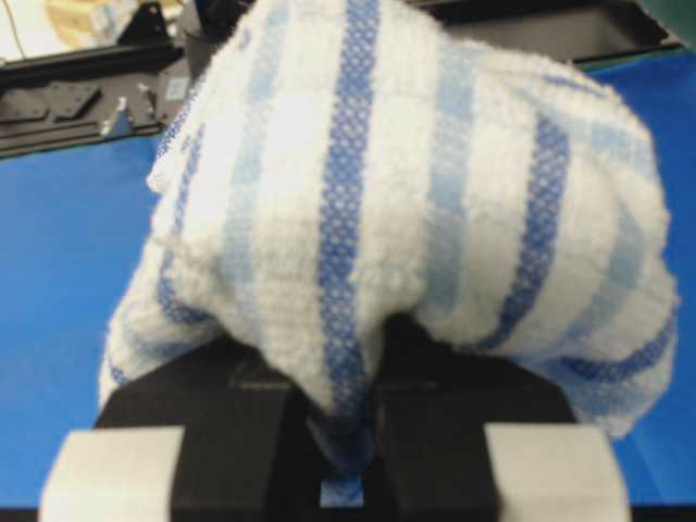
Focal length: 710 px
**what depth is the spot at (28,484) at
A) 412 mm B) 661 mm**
A

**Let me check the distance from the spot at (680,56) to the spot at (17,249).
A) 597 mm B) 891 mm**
A

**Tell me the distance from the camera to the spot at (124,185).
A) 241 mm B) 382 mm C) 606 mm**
C

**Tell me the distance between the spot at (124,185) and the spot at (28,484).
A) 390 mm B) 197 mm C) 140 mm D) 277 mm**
D

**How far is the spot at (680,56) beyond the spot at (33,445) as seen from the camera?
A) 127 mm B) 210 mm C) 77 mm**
B

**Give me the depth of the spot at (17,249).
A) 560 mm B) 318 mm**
A

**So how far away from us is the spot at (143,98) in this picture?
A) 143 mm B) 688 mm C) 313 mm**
B

